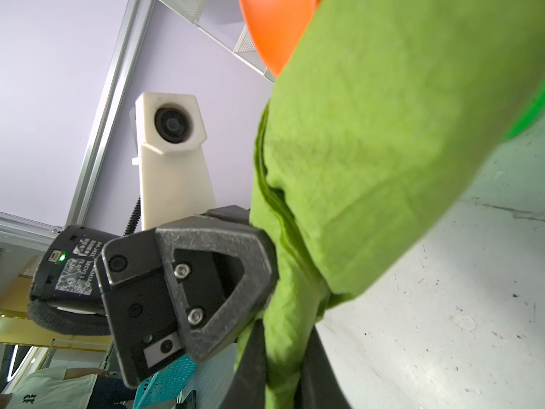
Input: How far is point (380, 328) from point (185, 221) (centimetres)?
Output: 24.5 cm
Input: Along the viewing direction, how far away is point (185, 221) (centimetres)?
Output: 12.1 cm
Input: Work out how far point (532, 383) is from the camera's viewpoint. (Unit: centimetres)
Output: 15.1 cm
